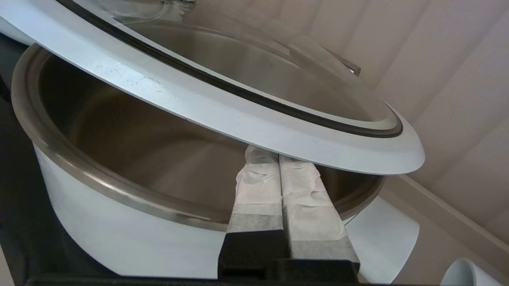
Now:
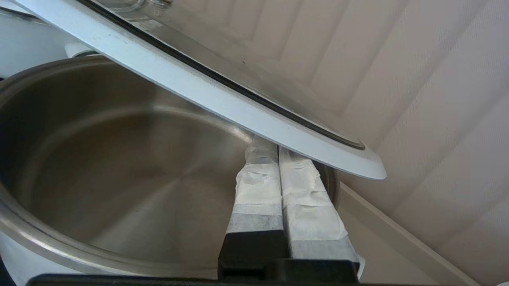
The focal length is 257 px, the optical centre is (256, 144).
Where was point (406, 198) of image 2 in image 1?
[449, 170]
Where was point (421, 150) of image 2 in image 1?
[469, 119]
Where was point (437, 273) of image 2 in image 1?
[484, 249]
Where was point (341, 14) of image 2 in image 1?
out of view
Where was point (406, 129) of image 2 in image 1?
[452, 96]
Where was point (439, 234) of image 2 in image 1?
[486, 209]
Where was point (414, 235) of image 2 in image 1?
[458, 210]
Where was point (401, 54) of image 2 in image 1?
[450, 13]
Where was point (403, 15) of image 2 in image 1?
out of view
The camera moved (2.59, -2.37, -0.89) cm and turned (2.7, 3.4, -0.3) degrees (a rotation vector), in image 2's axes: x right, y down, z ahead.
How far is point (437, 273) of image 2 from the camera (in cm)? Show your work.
In image 1: (484, 249)
Lens distortion: small
With the camera's turn undone = (484, 249) rotated by (-2.7, -3.4, 0.3) degrees = (462, 259)
Parallax in x = 462 - 437 = 25 px
Pixels from centre = 462 - 256 = 206 px
Depth = (focal length × move right - pixels from centre × move ahead) / parallax = (257 × 2.59 - 206 × (-0.89)) / 25 = (665.63 - (-183.34)) / 25 = 848.97 / 25 = 34.0 cm
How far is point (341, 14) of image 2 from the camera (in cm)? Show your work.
In image 1: out of view, so can't triangulate
Estimated depth ≈ 39.0 cm
